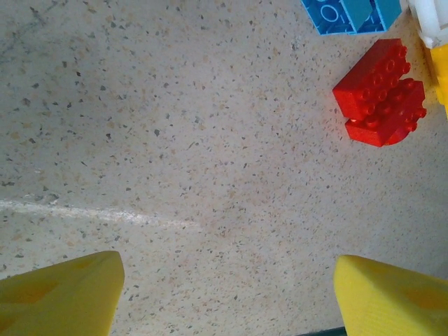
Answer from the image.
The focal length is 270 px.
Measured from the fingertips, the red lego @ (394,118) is 20.8 centimetres away.
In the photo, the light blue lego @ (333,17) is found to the right of the gripper.
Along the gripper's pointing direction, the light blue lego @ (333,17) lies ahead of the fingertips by 14.0 centimetres.
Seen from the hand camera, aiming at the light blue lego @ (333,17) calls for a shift up.
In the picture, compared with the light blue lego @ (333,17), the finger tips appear lower.
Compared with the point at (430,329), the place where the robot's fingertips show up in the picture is higher.
